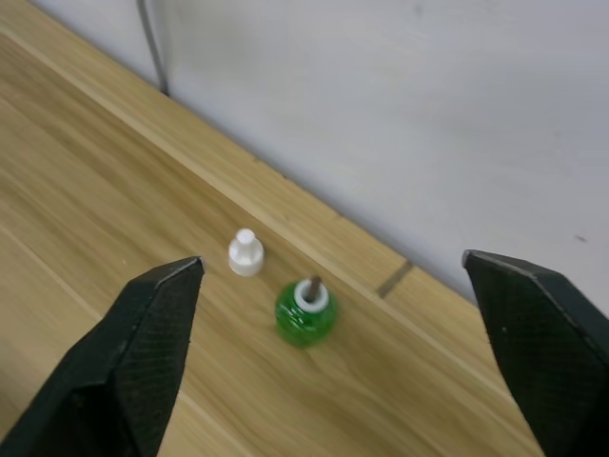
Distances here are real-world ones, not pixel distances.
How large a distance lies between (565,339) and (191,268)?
0.080 m

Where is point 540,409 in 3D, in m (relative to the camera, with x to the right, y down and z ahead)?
(0.045, 0.035, 0.070)

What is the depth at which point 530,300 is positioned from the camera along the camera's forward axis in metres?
0.072

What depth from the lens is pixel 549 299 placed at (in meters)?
0.067

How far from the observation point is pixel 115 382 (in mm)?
57

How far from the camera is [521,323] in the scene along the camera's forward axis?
0.074 meters

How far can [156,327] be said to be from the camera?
7.0 cm

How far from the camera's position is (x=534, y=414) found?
7.2cm

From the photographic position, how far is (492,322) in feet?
0.287

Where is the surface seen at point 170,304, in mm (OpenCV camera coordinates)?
(-28, 17, 78)

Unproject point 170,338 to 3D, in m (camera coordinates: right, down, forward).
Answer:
(-0.028, 0.023, 0.076)

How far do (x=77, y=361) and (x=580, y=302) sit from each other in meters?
0.087

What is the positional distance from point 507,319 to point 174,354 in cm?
7.2

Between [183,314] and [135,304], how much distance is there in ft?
0.055

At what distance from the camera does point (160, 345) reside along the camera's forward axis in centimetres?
7.1

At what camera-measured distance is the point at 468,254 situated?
101 mm
